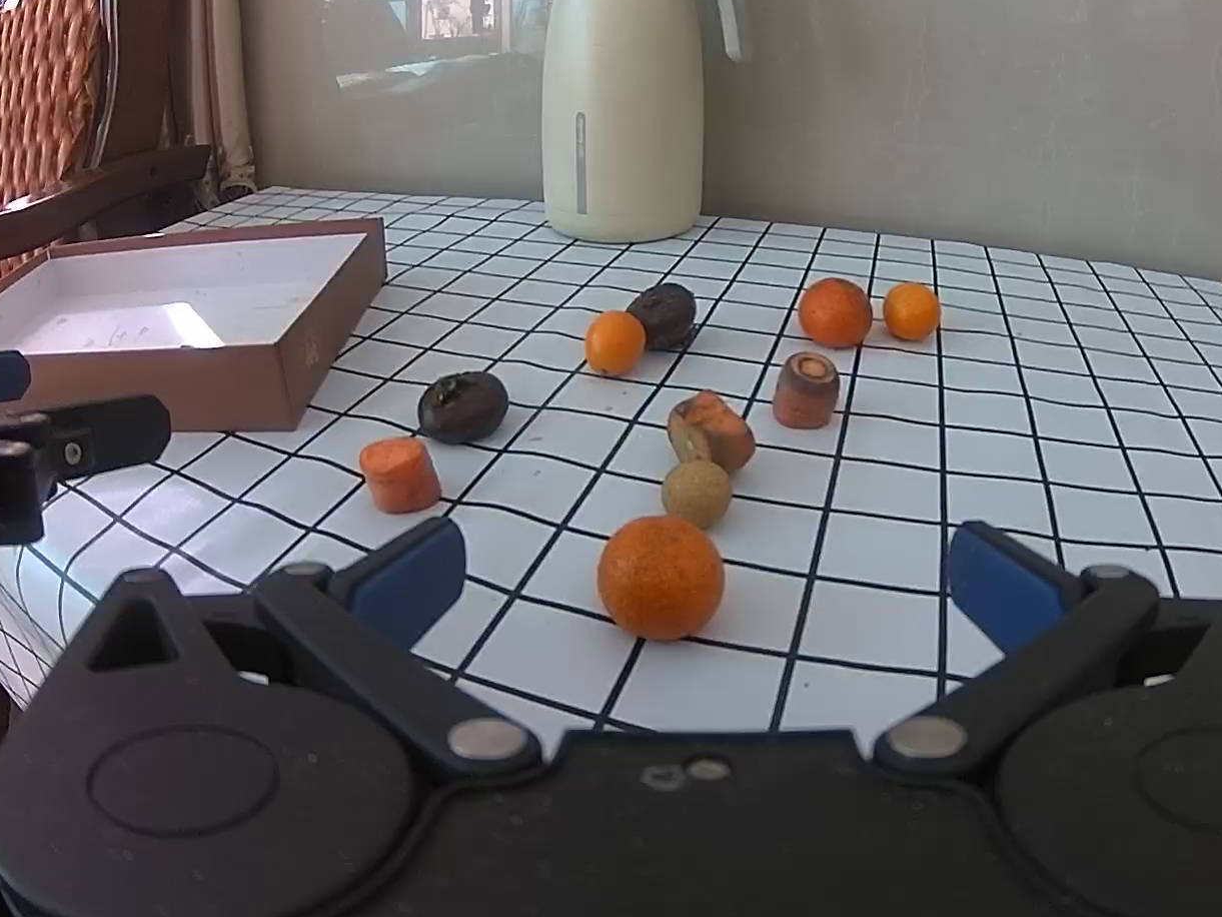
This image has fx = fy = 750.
Edge to edge, the small orange @ column 659, row 575 spans 3.8 centimeters.
The 3D distance between the brown box @ column 230, row 325 and the small orange @ column 659, row 575 comes to 37.9 centimeters.
Comparing the orange carrot stub @ column 403, row 484 and the brown box @ column 230, row 325, the smaller distance from the camera belongs to the orange carrot stub.
Between the dark round fruit @ column 464, row 407 and the small orange @ column 659, row 575, the more distant from the lens is the dark round fruit.
